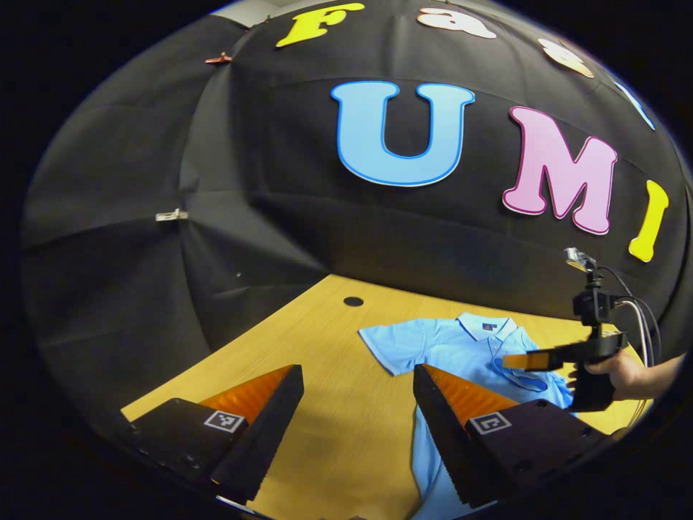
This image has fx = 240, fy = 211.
Depth reading at the spot at (315, 216)? Roughly is fine. Answer in a sentence.
I'd estimate 61 cm.
How far from the camera would you say the spot at (253, 109) is? Roughly is fine. Tell me briefly.
Depth: 51 cm.
Checking: how far is the spot at (241, 353) from the spot at (253, 109)? Roughly is fine. Answer in a sentence.
I'd say 73 cm.
Is the spot at (325, 123) further away from the camera than the spot at (241, 353)?
yes
